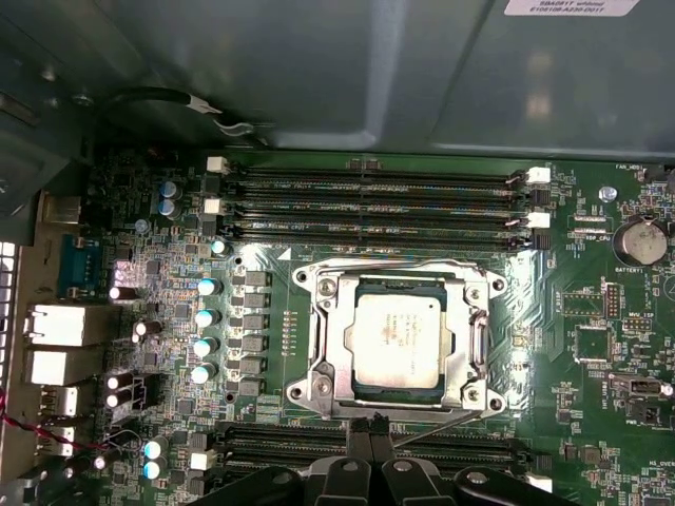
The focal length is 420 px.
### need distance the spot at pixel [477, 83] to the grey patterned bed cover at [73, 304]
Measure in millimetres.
Grey patterned bed cover not found

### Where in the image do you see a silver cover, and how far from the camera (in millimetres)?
[480, 343], 192 millimetres

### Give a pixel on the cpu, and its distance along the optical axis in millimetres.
[397, 338], 192 millimetres

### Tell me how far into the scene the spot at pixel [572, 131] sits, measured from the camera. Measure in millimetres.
176

